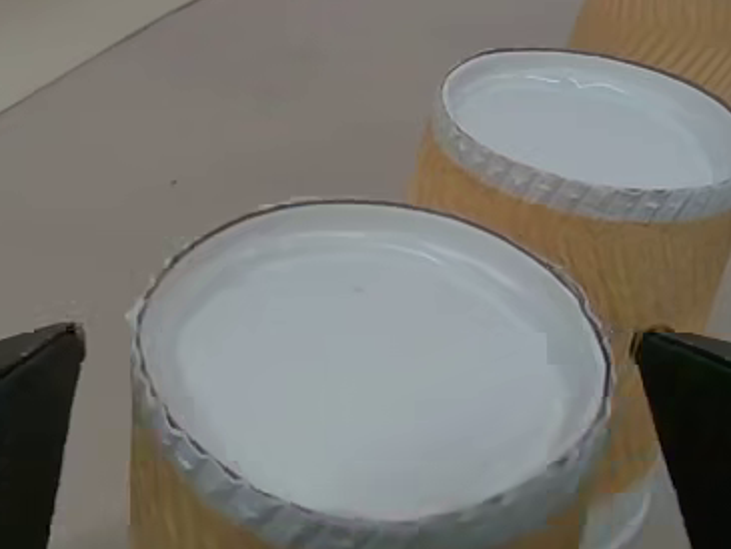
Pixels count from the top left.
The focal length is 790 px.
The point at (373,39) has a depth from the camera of 358 mm.
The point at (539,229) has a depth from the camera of 127 mm.
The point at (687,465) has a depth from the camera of 92 mm.
